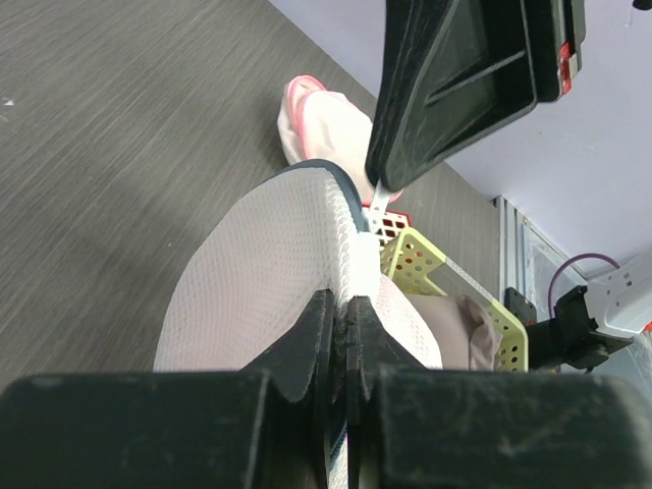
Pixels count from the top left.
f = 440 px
* **front-most of the point at column 601, row 261, the point at column 204, row 150:** the point at column 204, row 150
* **the point at column 201, row 136 range from camera:** 0.454 m
* **the point at column 536, row 180–the point at column 601, row 261 distance:** 0.235 m
* **d(the point at column 111, row 128, the point at column 204, row 150):** 0.085 m
* **distance from camera to the point at column 140, row 345:** 0.333 m
* **the point at column 56, row 125 camera distance:** 0.368 m
* **camera depth of the point at column 536, row 180:** 0.768 m
* **estimated depth of the point at column 111, row 128:** 0.397 m
